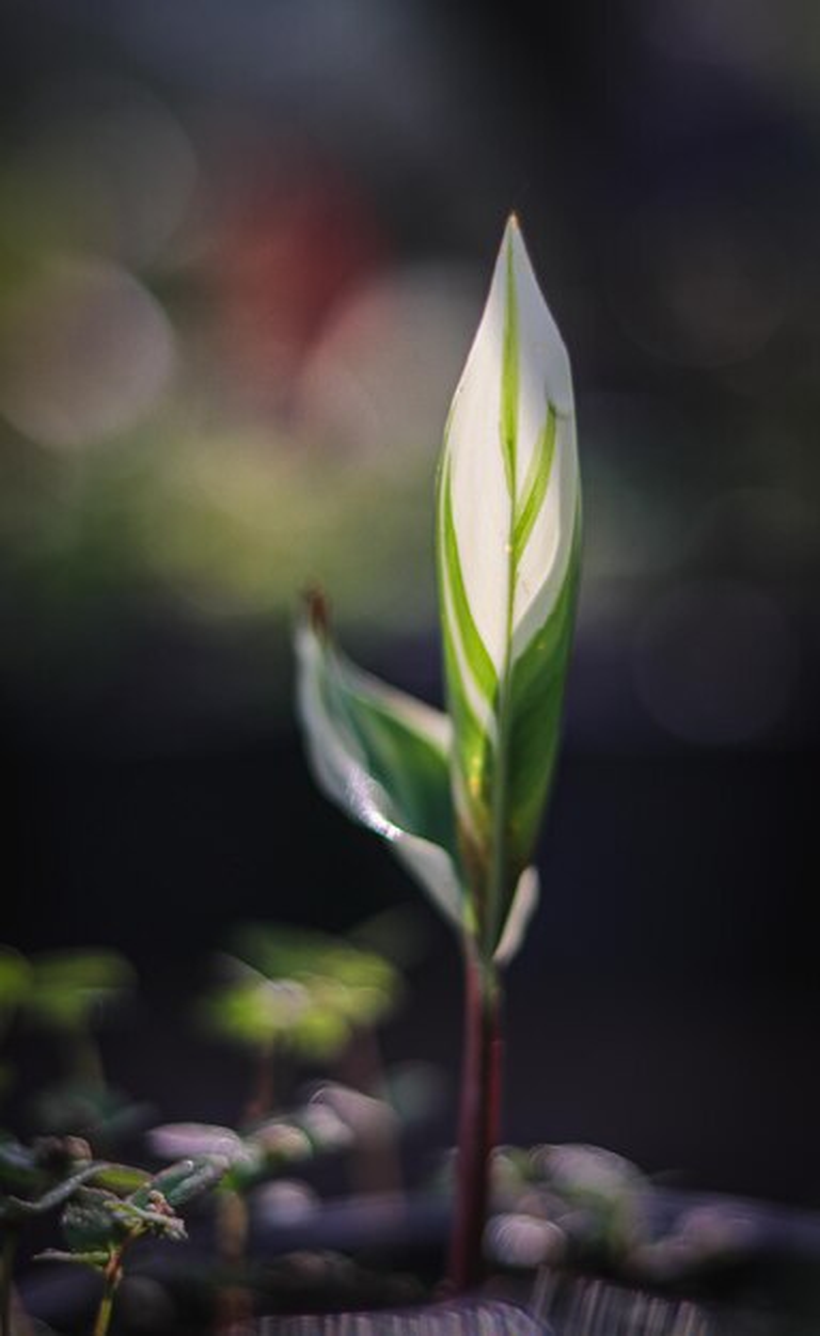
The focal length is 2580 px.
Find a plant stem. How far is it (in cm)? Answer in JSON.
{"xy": [475, 1121], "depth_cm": 27.4}
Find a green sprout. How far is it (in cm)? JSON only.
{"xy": [494, 688], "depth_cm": 26.2}
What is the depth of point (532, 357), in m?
0.25
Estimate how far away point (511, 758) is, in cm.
26.5
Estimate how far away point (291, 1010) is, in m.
0.30
